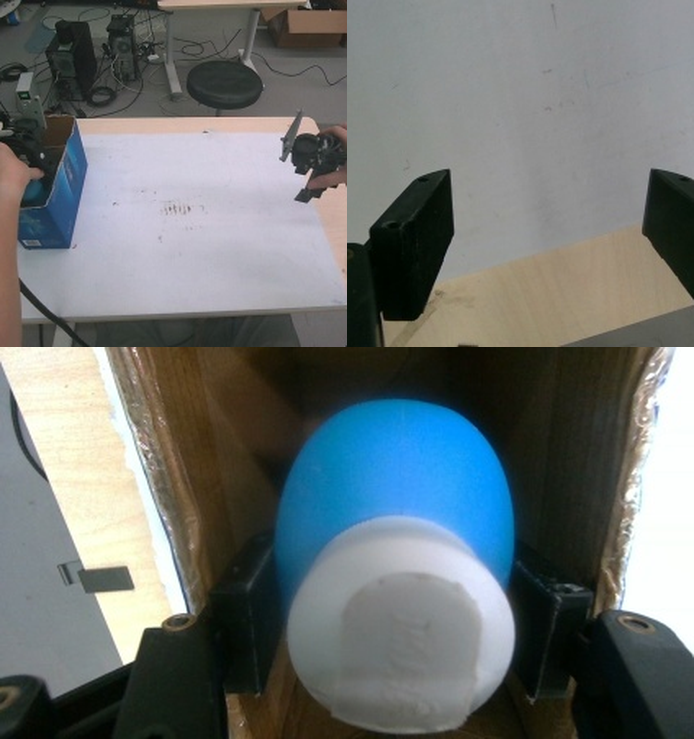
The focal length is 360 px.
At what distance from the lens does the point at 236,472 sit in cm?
11.1

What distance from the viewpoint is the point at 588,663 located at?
6.9cm

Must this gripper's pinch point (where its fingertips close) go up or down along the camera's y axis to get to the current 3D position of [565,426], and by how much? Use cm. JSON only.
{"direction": "up", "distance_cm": 3.7}

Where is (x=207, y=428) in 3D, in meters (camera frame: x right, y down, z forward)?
(-0.037, -0.030, 0.093)

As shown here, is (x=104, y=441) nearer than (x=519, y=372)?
No

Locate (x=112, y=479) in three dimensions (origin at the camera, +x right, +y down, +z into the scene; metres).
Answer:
(-0.171, -0.046, 0.257)

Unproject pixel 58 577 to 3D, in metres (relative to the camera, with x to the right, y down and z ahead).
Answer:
(-0.802, 0.097, 0.976)

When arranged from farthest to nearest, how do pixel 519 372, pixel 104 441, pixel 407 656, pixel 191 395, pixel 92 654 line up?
1. pixel 92 654
2. pixel 104 441
3. pixel 519 372
4. pixel 191 395
5. pixel 407 656

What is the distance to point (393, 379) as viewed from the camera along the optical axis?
216mm

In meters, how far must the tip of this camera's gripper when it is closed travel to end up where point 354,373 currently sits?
0.152

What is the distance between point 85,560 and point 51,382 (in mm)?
131

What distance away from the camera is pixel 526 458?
0.375ft

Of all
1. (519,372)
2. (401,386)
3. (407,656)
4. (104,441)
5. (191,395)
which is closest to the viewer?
(407,656)

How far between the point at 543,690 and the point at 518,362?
108mm

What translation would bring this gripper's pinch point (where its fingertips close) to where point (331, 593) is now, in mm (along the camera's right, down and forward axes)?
(-12, 1, -53)

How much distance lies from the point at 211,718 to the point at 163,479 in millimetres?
50

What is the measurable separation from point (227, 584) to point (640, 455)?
0.277 feet

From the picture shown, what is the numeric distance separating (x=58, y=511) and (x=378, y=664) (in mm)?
1129

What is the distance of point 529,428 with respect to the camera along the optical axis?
0.111 m

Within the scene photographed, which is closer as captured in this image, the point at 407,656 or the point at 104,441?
the point at 407,656

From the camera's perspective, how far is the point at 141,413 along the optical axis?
0.228ft

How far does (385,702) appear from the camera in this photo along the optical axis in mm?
65

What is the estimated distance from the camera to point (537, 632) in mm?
75

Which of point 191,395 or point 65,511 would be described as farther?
point 65,511

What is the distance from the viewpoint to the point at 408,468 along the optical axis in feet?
0.236

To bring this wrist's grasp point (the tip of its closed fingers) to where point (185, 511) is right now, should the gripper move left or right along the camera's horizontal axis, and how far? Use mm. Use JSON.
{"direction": "left", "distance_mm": 46}
